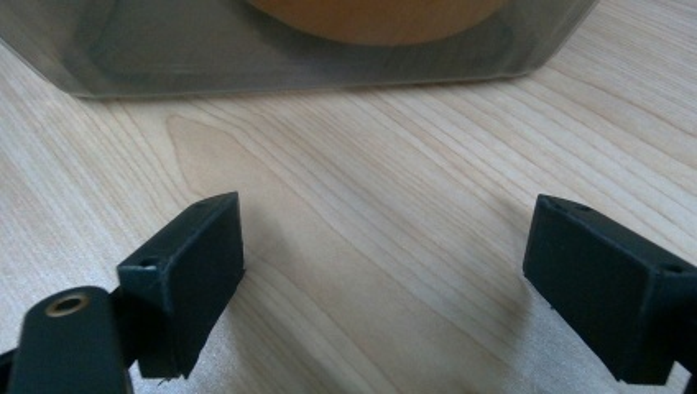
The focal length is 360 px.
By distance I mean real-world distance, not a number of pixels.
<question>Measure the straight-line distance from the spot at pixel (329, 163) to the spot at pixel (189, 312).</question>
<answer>The spot at pixel (329, 163) and the spot at pixel (189, 312) sit about 6.8 centimeters from each other.</answer>
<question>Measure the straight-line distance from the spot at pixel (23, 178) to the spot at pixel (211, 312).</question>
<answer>The spot at pixel (23, 178) and the spot at pixel (211, 312) sit about 9.1 centimeters from each other.</answer>
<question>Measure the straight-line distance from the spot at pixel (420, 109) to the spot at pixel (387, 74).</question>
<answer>The spot at pixel (420, 109) and the spot at pixel (387, 74) sit about 1.8 centimeters from each other.</answer>
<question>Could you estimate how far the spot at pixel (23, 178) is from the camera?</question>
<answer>The distance from the camera to the spot at pixel (23, 178) comes out to 11.4 centimeters.</answer>
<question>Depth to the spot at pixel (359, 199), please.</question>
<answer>Seen from the camera, the spot at pixel (359, 199) lies at a depth of 11.4 centimeters.</answer>
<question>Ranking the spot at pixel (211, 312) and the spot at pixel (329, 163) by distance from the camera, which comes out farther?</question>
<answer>Seen from the camera, of the spot at pixel (211, 312) and the spot at pixel (329, 163) the further one is the spot at pixel (329, 163).</answer>
